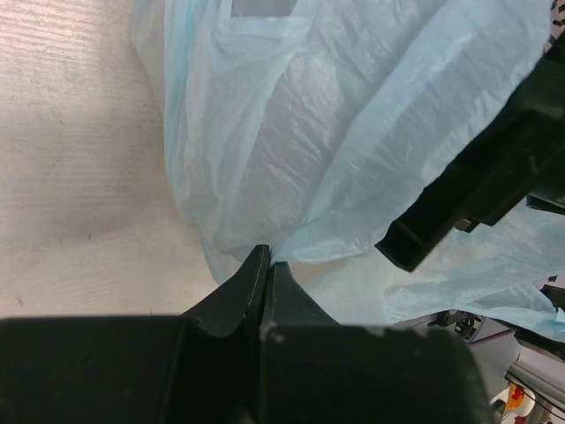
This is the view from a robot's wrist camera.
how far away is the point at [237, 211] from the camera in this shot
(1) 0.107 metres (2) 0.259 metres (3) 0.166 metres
3
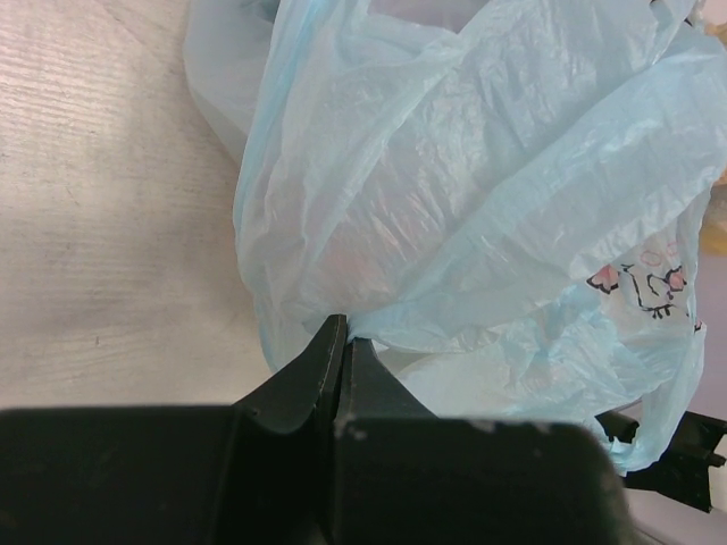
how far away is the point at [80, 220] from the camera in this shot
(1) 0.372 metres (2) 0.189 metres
2
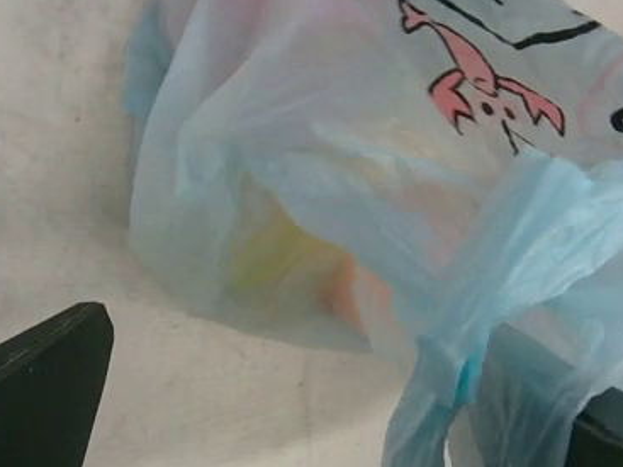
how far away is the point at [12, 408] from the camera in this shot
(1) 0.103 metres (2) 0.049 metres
1
